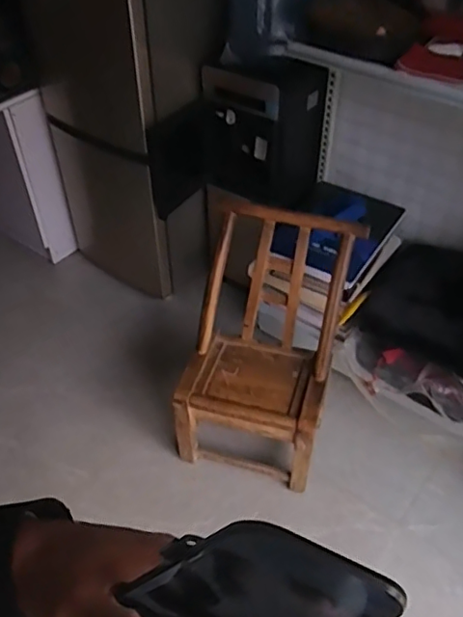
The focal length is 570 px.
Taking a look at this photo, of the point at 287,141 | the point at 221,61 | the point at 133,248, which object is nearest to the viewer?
the point at 221,61

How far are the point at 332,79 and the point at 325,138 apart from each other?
0.214 meters

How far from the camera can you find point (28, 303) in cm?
228.8

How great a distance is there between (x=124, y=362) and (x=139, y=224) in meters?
0.561

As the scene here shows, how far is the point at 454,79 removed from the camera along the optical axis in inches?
50.94

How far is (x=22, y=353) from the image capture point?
6.886 ft

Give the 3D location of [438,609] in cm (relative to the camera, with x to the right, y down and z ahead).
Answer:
(54.7, 79.8, 148.6)

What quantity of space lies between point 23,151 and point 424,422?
66.18 inches

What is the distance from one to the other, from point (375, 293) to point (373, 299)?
0.027m

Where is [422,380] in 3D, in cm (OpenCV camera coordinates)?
(55.5, 21.1, 167.2)

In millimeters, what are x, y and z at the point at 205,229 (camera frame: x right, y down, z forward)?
(-98, -294, 2156)

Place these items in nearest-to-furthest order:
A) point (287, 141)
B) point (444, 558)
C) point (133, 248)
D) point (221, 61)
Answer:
point (444, 558) < point (221, 61) < point (287, 141) < point (133, 248)

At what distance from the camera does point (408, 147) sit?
73.87 inches

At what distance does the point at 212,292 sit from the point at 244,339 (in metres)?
0.197

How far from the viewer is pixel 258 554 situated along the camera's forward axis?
0.690 feet

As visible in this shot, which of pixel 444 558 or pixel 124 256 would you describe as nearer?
pixel 444 558

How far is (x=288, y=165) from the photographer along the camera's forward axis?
6.594 ft

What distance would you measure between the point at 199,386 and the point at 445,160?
1.049 meters

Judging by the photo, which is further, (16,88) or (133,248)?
(133,248)

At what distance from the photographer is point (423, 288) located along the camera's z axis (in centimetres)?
174.3

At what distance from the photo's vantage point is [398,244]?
6.429 feet

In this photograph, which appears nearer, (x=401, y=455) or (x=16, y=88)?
(x=401, y=455)

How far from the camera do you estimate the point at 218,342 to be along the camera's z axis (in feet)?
5.483
